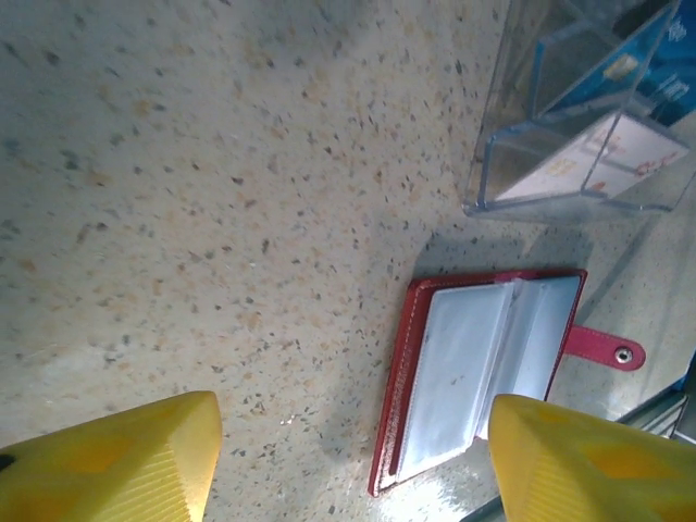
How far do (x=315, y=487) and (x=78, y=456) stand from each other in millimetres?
129

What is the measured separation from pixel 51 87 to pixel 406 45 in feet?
0.33

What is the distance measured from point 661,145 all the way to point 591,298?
145mm

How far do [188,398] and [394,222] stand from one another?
9.8 cm

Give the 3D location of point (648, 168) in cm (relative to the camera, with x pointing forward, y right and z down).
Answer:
(19.0, 13.7, -4.2)

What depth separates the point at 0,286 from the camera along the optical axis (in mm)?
93

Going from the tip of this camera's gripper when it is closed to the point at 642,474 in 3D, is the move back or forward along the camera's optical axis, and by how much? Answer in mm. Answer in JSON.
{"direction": "back", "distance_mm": 28}

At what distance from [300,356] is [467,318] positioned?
8.0 cm

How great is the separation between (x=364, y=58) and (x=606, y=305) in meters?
0.28

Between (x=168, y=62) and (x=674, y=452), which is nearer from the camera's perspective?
(x=674, y=452)

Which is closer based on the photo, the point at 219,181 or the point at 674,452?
the point at 674,452

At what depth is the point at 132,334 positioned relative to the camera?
113 millimetres

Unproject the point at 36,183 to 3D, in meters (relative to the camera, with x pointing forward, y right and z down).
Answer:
(0.091, -0.068, -0.017)

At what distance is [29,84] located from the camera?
0.09 meters

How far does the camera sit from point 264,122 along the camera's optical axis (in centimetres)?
11.8

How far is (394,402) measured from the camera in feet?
0.59

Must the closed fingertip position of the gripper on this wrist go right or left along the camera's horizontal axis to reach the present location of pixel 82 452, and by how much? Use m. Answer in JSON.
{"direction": "left", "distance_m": 0.046}

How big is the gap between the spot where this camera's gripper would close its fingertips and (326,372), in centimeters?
7.0

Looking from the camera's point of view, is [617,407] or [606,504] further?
[617,407]

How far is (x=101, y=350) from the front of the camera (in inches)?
4.33

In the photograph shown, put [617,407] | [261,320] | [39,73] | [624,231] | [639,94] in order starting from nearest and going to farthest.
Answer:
[39,73]
[261,320]
[639,94]
[624,231]
[617,407]

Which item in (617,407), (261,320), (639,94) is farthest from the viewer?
(617,407)

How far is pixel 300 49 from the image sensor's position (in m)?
0.12

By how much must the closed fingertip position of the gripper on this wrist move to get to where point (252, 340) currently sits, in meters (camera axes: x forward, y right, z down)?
(0.044, -0.032, -0.008)

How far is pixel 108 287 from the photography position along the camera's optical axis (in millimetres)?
106

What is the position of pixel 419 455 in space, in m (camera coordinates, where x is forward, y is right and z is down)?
(0.199, 0.034, 0.092)

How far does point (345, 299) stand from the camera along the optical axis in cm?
15.6
